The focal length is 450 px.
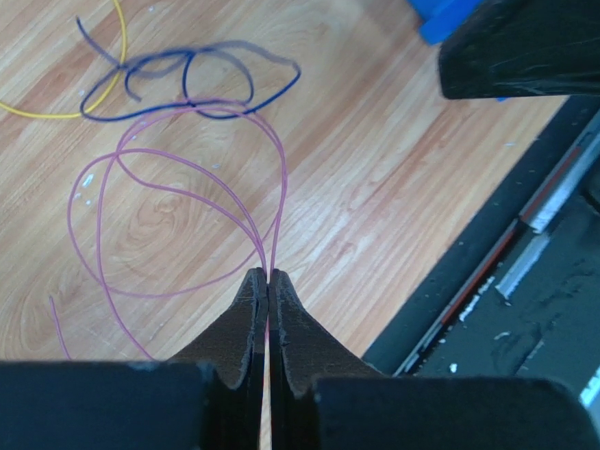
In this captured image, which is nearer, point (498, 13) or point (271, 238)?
point (498, 13)

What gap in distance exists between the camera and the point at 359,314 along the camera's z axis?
0.310 metres

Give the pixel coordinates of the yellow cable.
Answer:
[32,115]

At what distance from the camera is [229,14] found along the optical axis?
28.8 cm

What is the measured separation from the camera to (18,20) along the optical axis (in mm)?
255

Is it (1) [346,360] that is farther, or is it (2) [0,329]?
(2) [0,329]

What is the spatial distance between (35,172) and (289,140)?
0.159 meters

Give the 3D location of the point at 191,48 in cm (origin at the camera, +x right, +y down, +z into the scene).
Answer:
(-7.0, -11.3, 28.2)

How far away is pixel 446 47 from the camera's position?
0.335 feet

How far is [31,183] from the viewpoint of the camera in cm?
25.6

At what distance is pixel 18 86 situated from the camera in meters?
0.255

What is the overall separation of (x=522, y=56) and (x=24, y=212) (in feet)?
0.875

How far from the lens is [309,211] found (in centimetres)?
30.1

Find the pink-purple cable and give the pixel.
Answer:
(280, 204)

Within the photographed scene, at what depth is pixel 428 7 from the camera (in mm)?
313

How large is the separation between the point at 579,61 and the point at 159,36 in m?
0.250

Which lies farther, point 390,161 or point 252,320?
point 390,161

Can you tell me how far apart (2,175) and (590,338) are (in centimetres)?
42.7

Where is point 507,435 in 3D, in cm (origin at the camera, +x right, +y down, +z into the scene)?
(1.4, 1.4, 3.1)

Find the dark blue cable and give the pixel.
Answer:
[143,107]
